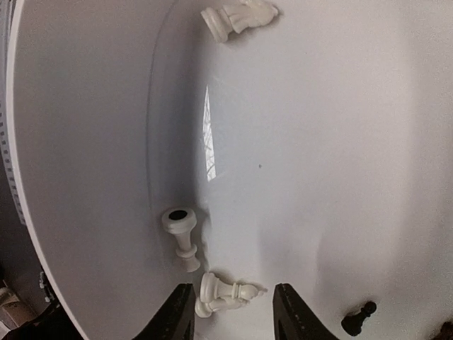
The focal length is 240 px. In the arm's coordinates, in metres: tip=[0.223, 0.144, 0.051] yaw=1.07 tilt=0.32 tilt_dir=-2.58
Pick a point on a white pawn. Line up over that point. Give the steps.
White pawn: pixel (180, 219)
Where the gripper would land: (252, 248)
Gap right in the image ≈ -0.036 m
Gap up in the image ≈ 0.019 m
Image right, in the arm's axes = (cos(yaw), sin(yaw)) = (cos(1.07), sin(1.07)) = (0.480, 0.877)
Image up, in the arm's axes = (-sin(yaw), cos(yaw)) = (-0.877, 0.480)
Move = gap right × image right + gap up × image up = -0.036 × (0.480, 0.877) + 0.019 × (-0.877, 0.480) = (-0.034, -0.022) m
Target = tip + move = (0.223, 0.144) + (-0.034, -0.022) = (0.189, 0.122) m
Distance to move = √((-0.034)² + (-0.022)²) = 0.040 m
Already lined up (within 0.02 m)? 0.040 ≥ 0.02, so no
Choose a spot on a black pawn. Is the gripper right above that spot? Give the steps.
Black pawn: pixel (352, 322)
Where the gripper would land: (252, 248)
Gap right in the image ≈ 0.068 m
Gap up in the image ≈ -0.048 m
Image right, in the arm's axes = (cos(yaw), sin(yaw)) = (cos(1.07), sin(1.07)) = (0.480, 0.877)
Image up, in the arm's axes = (-sin(yaw), cos(yaw)) = (-0.877, 0.480)
Move = gap right × image right + gap up × image up = 0.068 × (0.480, 0.877) + (-0.048) × (-0.877, 0.480) = (0.075, 0.037) m
Target = tip + move = (0.223, 0.144) + (0.075, 0.037) = (0.298, 0.181) m
Distance to move = √(0.075² + 0.037²) = 0.084 m
Lined up (within 0.02 m)? 0.084 ≥ 0.02, so no
